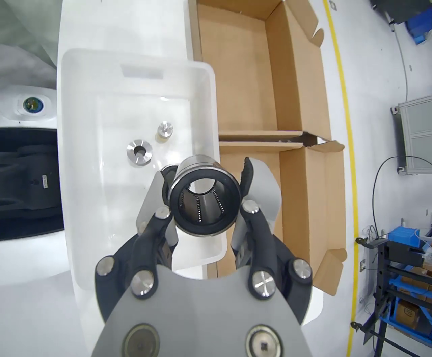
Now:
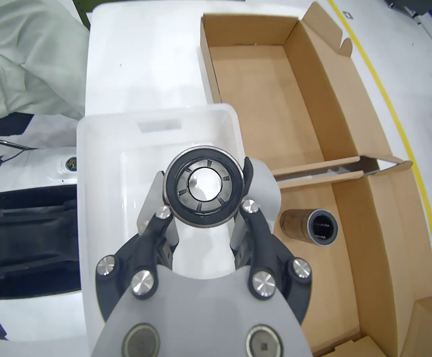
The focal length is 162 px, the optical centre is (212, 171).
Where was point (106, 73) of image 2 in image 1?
[84, 7]
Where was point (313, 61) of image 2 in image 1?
[286, 43]
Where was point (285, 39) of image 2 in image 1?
[267, 15]
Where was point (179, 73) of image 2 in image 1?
[163, 23]
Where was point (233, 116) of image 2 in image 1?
[211, 77]
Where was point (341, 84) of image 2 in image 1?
[304, 69]
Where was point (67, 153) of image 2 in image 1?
[25, 92]
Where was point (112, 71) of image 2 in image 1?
[91, 6]
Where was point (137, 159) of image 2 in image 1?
[113, 103]
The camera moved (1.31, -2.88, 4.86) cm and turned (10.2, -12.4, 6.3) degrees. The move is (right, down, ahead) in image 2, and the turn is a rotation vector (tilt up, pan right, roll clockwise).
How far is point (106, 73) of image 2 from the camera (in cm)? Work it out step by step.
In image 1: (84, 7)
Lens distortion: too large to triangulate
Depth ≈ 31.1 cm
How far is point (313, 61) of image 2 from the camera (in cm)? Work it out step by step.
In image 1: (286, 43)
Lens distortion: too large to triangulate
Depth ≈ 31.0 cm
